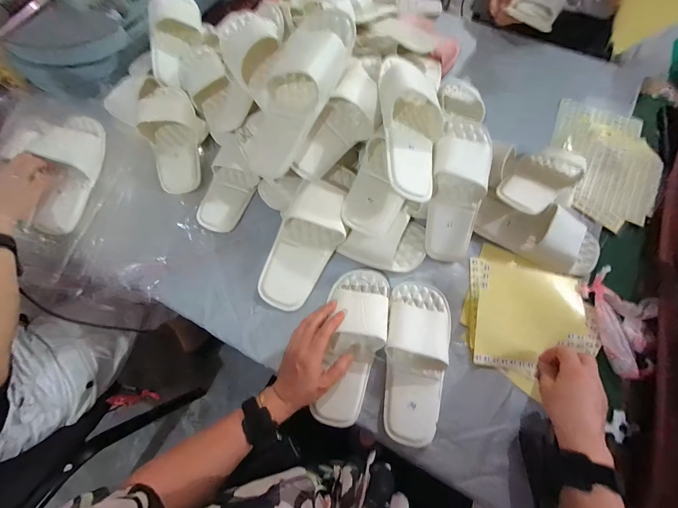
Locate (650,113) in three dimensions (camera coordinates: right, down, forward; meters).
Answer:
(0.685, -0.310, 0.643)

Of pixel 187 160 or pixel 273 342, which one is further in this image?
pixel 187 160

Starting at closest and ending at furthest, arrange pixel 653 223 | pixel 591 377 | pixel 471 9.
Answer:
1. pixel 591 377
2. pixel 653 223
3. pixel 471 9

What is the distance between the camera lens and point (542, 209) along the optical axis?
48.1 cm

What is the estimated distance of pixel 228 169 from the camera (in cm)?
57.2

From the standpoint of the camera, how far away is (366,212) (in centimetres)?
47.5

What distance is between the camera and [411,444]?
41.7 cm

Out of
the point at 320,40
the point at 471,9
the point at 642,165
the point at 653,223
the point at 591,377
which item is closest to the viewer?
the point at 591,377

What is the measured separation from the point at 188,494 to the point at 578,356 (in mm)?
535

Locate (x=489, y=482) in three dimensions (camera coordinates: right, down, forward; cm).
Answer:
(20.8, 31.6, 40.3)

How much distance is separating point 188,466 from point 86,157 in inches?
22.54

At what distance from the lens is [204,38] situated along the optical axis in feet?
2.194

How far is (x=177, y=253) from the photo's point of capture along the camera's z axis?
1.777 feet

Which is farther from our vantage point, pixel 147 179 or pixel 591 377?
pixel 147 179

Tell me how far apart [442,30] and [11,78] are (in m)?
1.073

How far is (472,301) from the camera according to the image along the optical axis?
0.484 meters

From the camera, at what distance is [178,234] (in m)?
0.546

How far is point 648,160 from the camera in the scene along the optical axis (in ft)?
1.950

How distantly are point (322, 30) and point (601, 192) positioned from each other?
0.588 m

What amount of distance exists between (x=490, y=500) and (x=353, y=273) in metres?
0.367

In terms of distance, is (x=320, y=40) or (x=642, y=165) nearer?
(x=320, y=40)

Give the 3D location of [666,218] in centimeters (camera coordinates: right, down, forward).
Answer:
(56.5, -6.2, 50.5)
